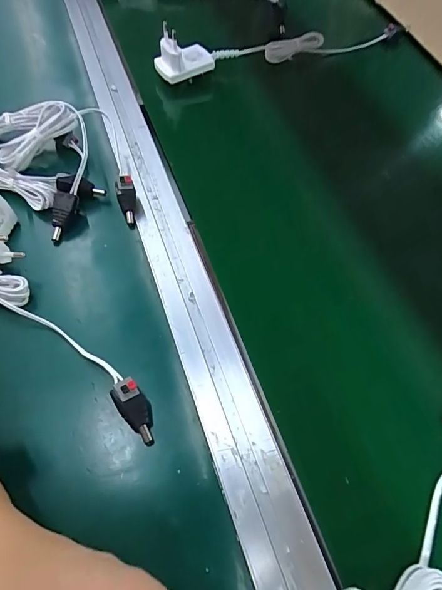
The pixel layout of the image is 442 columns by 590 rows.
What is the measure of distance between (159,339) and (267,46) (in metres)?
0.380

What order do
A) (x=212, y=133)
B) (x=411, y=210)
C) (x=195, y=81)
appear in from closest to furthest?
1. (x=195, y=81)
2. (x=212, y=133)
3. (x=411, y=210)

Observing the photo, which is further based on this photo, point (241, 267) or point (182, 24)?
point (241, 267)

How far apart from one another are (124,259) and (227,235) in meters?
0.451

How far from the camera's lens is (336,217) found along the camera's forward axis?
28.99 inches

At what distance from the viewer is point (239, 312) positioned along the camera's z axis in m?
0.860

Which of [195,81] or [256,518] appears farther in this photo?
[195,81]

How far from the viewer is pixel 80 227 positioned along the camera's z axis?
1.009 feet

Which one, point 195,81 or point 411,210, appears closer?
point 195,81

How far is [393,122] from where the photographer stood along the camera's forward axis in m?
0.612

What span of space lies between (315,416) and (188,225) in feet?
2.460

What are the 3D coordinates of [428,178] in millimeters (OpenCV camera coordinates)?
(373, -209, 673)

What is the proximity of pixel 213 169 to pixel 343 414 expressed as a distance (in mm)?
660

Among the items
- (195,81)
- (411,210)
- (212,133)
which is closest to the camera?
(195,81)

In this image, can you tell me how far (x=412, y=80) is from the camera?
56.0 cm

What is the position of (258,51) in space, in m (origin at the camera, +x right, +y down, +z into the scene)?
(0.044, -0.286, 0.439)

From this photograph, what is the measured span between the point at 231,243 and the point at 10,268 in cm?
49.1

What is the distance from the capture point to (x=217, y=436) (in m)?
0.230

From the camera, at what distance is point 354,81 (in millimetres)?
537

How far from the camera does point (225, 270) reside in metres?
0.780

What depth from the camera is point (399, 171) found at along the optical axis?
675 millimetres

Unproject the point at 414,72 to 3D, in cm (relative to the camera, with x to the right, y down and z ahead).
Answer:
(28.6, -32.8, 55.3)

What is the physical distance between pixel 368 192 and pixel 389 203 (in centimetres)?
4.6
